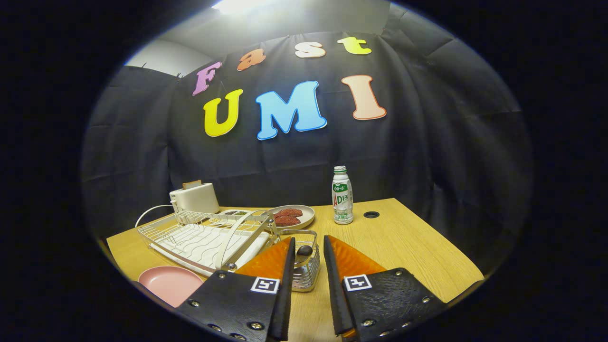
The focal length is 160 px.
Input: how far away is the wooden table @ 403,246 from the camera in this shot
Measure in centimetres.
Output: 26.0 centimetres or so.
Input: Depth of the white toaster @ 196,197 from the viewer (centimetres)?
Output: Depth: 53.2 centimetres.
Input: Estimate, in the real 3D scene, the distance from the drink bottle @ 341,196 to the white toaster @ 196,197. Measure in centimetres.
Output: About 58.2 centimetres, straight-line.
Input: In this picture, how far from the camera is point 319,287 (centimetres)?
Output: Roughly 19.5 centimetres from the viewpoint.
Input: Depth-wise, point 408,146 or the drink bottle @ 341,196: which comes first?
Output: The drink bottle @ 341,196 is closer to the camera.
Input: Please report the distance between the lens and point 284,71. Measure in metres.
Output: Somewhere near 0.659 metres.
